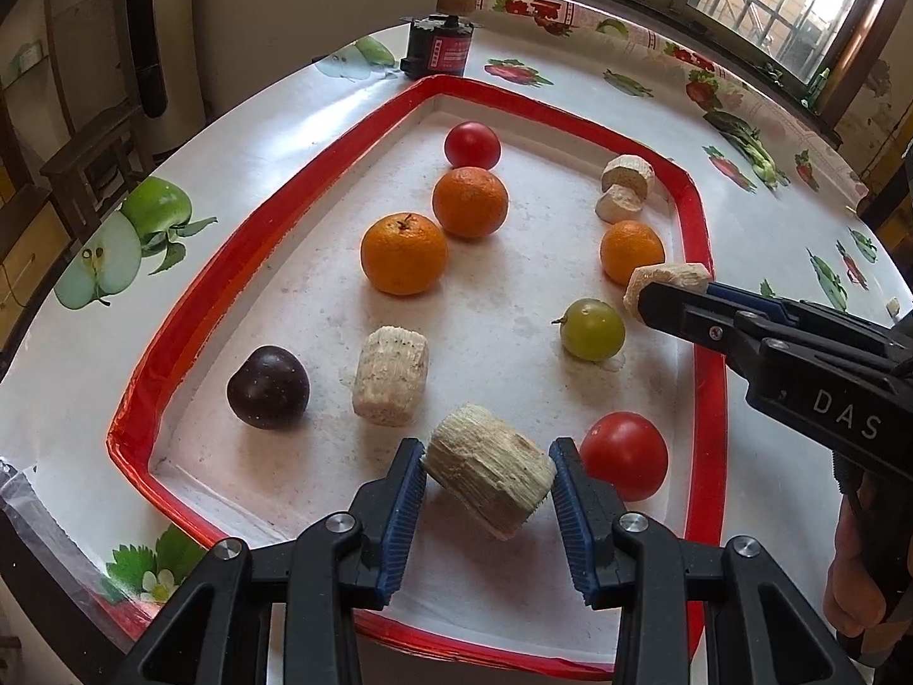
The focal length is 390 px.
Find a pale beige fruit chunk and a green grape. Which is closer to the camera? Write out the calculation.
Pale beige fruit chunk: pixel (489, 465), depth ≈ 10.4 cm
Green grape: pixel (591, 325), depth ≈ 14.9 cm
Comparison: 10.4 < 14.9
Closer: pale beige fruit chunk
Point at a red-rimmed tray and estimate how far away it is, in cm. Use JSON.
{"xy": [163, 376], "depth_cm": 10.1}
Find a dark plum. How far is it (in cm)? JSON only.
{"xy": [268, 391], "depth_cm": 10.7}
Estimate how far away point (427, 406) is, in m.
0.14
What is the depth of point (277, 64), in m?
1.17
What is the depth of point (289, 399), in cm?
11.2
